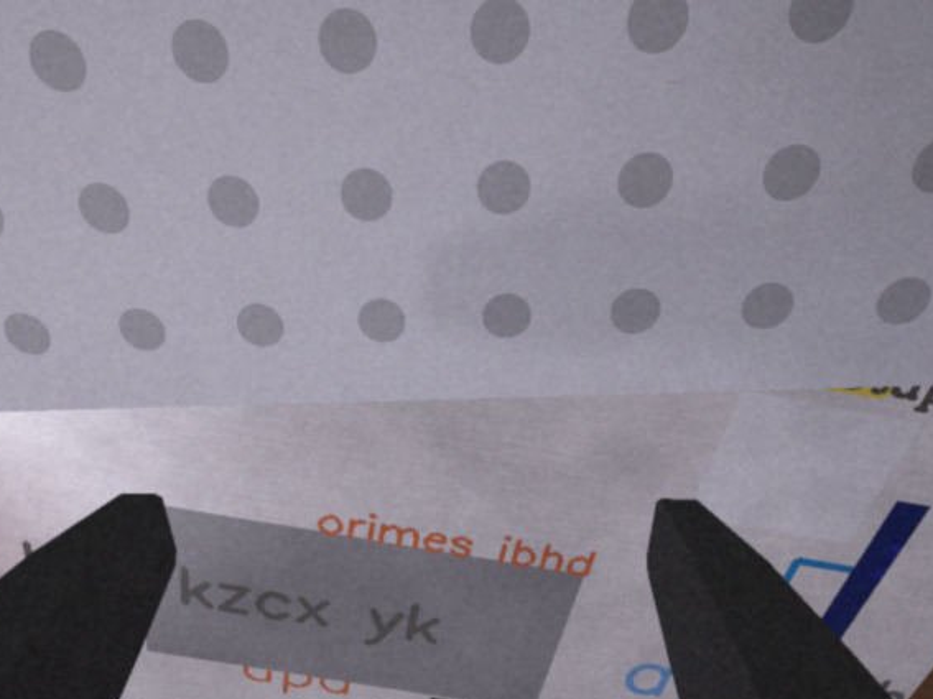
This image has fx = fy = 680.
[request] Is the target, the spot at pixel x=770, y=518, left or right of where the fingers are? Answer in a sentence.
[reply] Relative to the gripper, the spot at pixel x=770, y=518 is on the right.
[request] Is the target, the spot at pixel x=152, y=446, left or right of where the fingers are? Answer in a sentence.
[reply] Relative to the gripper, the spot at pixel x=152, y=446 is on the left.
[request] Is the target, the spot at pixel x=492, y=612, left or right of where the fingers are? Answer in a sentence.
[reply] Relative to the gripper, the spot at pixel x=492, y=612 is on the right.
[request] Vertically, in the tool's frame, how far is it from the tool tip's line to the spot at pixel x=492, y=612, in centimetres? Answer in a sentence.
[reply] In gripper coordinates, the vertical delta from the gripper's pointing axis to the spot at pixel x=492, y=612 is 13.8 cm down.
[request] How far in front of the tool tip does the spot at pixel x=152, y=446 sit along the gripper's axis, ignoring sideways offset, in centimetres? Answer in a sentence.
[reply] The forward distance from the fingertips along the approach axis to the spot at pixel x=152, y=446 is 11.1 cm.
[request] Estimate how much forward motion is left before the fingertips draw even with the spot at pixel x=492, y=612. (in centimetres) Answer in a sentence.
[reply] Ignoring sideways offset, the spot at pixel x=492, y=612 is ahead of the fingertips along the gripper's axis by 10.8 cm.
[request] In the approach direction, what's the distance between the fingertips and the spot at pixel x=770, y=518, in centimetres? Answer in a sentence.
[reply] The fingertips would draw even with the spot at pixel x=770, y=518 after a forward move of 10.5 cm.
